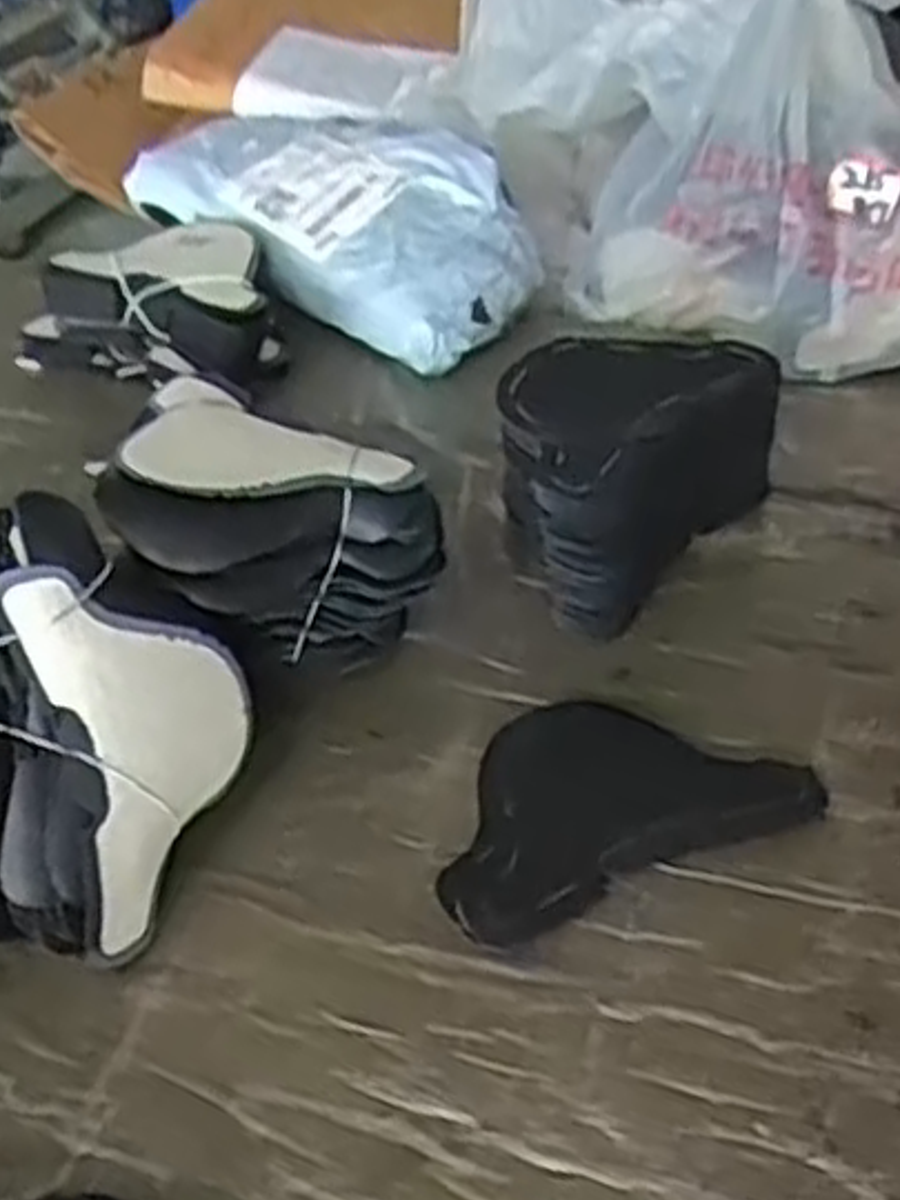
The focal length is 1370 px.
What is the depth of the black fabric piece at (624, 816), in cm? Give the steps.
Edges: (450, 919), (811, 769)
True size ≈ 14.6 cm
Size in pixels = √((811 − 450)² + (919 − 769)²) = 391 px
Depth = focal length × true size ÷ size in pixels = 1370 × 14.6 ÷ 391 = 51.2 cm
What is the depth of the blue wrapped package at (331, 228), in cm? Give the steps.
Edges: (174, 136), (516, 320)
True size ≈ 23.2 cm
Size in pixels = √((516 − 174)² + (320 − 136)²) = 388 px
Depth = focal length × true size ÷ size in pixels = 1370 × 23.2 ÷ 388 = 81.9 cm
